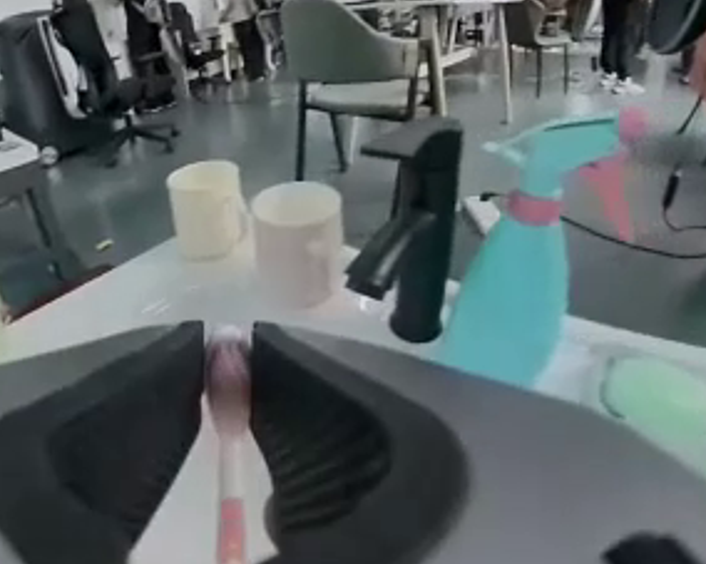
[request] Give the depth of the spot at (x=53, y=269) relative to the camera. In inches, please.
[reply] 40.5 in
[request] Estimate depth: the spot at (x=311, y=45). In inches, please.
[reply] 38.5 in
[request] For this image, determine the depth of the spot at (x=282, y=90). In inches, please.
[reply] 133.2 in
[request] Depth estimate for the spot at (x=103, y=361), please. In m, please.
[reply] 0.079 m
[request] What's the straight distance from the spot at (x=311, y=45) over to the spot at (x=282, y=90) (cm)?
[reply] 273.8 cm
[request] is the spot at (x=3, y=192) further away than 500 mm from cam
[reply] yes
